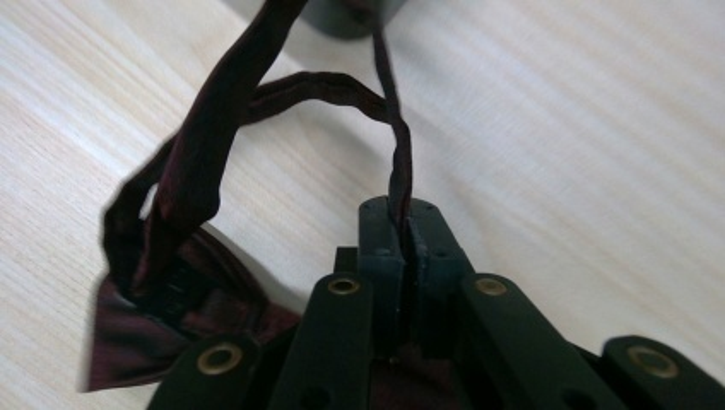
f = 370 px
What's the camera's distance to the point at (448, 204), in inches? The point at (448, 204) sits about 5.3 inches away.
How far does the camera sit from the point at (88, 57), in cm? Estimated at 13.2 centimetres.
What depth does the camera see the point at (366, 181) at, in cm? About 13.5 centimetres from the camera.
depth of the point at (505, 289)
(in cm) It's about 7.1 centimetres away.
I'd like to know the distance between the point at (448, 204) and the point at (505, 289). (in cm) 6.6 centimetres
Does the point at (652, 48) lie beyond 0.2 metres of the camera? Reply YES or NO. NO.
